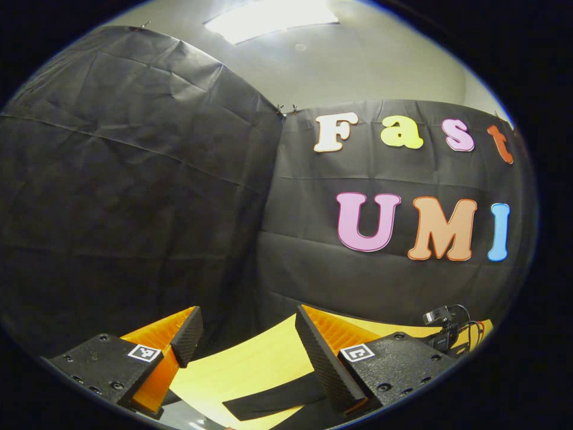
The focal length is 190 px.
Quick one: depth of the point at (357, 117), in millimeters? The camera is 960 millimeters from the point at (357, 117).
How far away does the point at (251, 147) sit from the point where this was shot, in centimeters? It's about 96.2 centimeters away.
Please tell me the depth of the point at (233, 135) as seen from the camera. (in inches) 32.5 inches from the camera.
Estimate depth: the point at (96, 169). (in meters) The camera is 0.302 meters from the point at (96, 169).
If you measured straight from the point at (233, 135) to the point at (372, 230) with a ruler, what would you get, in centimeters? Best guess: 82.2 centimeters.
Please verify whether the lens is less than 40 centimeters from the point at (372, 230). no
